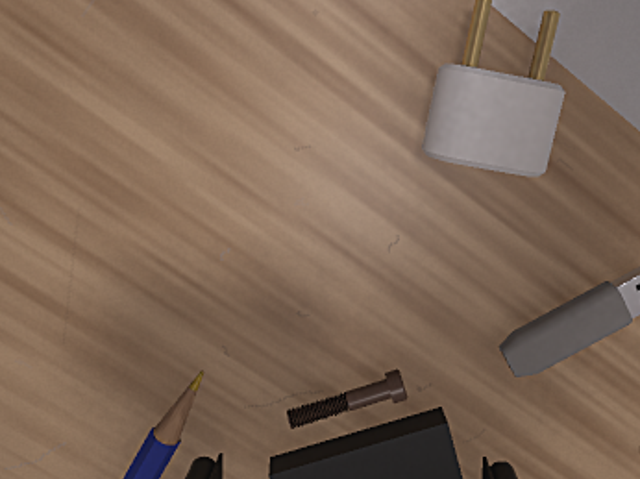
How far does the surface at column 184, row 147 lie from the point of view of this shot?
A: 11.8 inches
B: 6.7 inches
B
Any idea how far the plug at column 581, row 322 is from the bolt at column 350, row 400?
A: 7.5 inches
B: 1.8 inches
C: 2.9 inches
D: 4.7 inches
C
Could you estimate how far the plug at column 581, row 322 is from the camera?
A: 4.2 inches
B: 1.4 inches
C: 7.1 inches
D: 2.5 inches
C
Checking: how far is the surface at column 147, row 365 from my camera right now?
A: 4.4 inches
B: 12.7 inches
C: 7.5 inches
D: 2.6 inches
C
